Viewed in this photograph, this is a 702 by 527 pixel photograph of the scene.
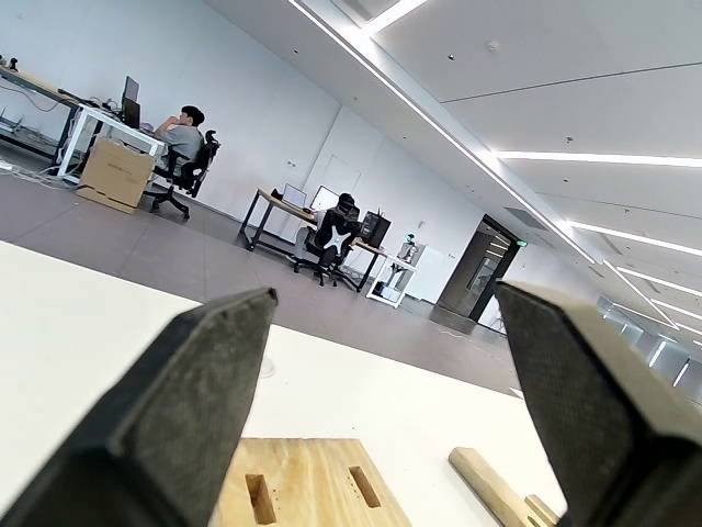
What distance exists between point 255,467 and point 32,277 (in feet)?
1.074

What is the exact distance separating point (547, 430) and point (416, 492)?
1.123ft

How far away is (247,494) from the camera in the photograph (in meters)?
0.224

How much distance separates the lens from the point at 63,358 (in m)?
0.279

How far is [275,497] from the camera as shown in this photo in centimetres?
22.8

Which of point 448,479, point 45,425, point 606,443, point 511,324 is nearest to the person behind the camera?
point 606,443

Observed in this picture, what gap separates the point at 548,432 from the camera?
7.0 cm

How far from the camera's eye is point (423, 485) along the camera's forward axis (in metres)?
0.370

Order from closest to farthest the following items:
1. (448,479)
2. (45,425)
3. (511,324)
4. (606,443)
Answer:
(606,443)
(511,324)
(45,425)
(448,479)

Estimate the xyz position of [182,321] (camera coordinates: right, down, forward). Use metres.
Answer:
(-0.037, 0.008, 0.066)

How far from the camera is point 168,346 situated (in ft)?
0.198

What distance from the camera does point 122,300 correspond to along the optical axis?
399 mm

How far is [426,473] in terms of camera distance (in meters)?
0.394

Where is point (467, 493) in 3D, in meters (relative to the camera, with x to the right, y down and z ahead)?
(0.114, 0.252, 0.394)

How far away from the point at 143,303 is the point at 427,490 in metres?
0.404

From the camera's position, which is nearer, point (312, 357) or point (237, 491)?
point (237, 491)

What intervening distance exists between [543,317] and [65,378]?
348mm

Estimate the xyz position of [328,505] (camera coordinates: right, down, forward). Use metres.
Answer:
(-0.032, 0.164, 0.243)

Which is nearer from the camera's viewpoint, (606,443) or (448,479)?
(606,443)

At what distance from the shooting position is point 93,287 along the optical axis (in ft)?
1.298

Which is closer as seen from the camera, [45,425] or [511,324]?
[511,324]
